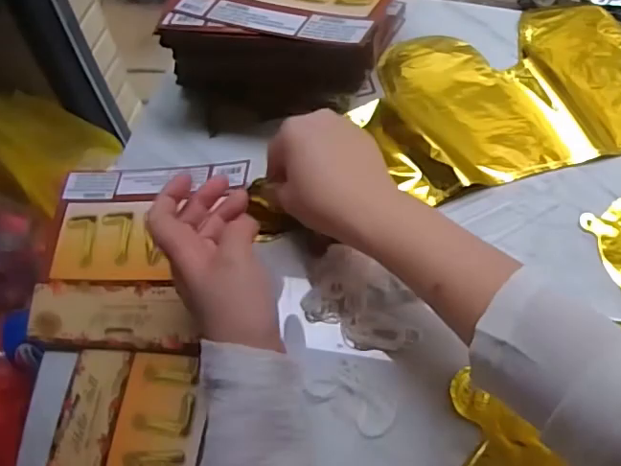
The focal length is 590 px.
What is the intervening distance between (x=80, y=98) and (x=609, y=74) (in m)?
0.834

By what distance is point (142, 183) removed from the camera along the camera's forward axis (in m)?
0.528

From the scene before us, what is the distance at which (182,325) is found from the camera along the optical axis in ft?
1.464

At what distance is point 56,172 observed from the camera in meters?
0.935

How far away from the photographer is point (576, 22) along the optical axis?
57.1 centimetres

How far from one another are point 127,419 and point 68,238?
177 millimetres

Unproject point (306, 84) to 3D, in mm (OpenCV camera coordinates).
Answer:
(-8, -139, 554)

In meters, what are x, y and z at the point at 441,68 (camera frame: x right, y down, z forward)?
(0.123, -0.163, 0.558)

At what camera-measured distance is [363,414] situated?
15.98 inches

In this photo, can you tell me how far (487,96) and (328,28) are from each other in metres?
0.175

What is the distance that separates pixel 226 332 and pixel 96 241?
0.732 feet

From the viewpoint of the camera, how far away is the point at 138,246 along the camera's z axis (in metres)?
0.493

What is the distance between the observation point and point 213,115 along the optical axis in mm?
577

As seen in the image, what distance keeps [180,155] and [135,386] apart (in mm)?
213

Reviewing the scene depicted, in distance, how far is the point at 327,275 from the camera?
0.457 metres

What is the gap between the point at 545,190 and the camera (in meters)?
0.472

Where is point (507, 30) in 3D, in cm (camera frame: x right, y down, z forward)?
(19.7, -21.8, 57.6)
